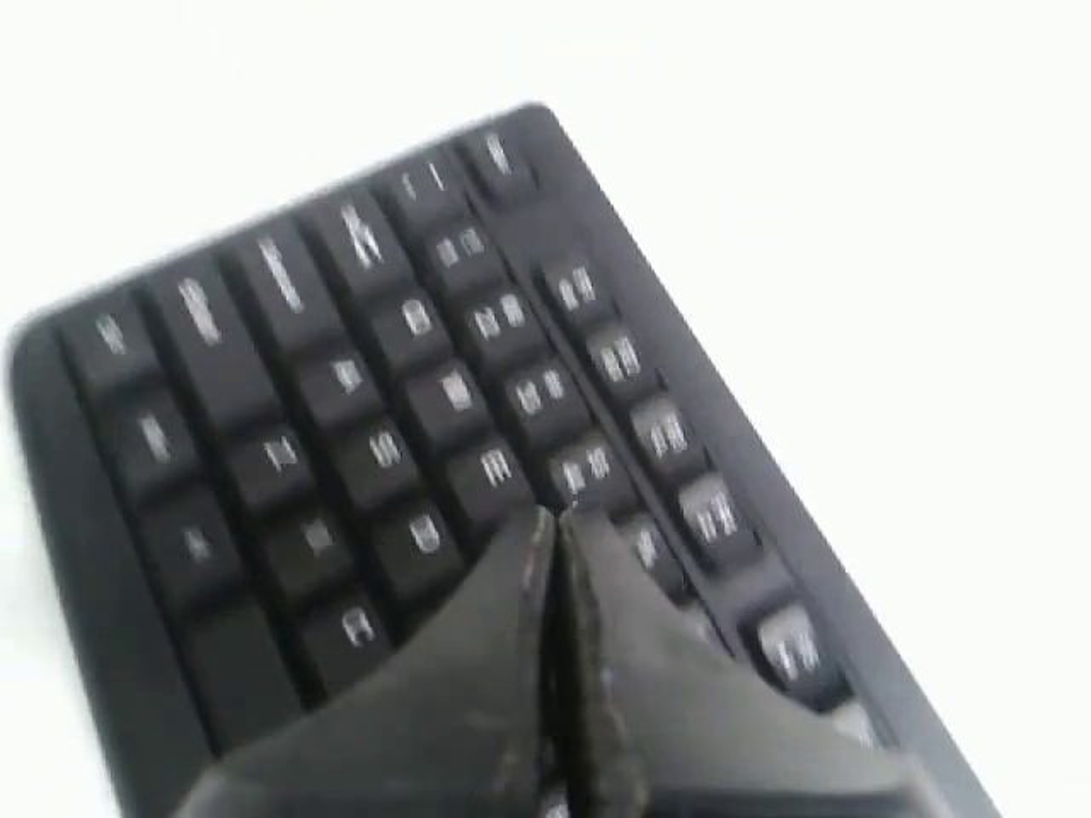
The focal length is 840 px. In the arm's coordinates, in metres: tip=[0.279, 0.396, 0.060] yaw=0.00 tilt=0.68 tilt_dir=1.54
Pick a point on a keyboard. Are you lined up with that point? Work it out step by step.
Keyboard: at (285, 426)
Going straight down, the gripper lands at: (534, 628)
Offset right in the picture ≈ -0.053 m
Offset up in the picture ≈ 0.038 m
Picture right, in the arm's axes = (cos(yaw), sin(yaw)) = (cos(0.00), sin(0.00)) = (1.000, 0.000)
Picture up, in the arm's axes = (-sin(yaw), cos(yaw)) = (0.000, 1.000)
Move = offset right × picture right + offset up × picture up = -0.053 × (1.000, 0.000) + 0.038 × (0.000, 1.000) = (-0.053, 0.038) m
Goal = tip + move = (0.279, 0.396) + (-0.053, 0.038) = (0.226, 0.434) m
Distance to move = √((-0.053)² + 0.038²) = 0.065 m
Lined up (within 0.02 m)? 0.065 ≥ 0.02, so no
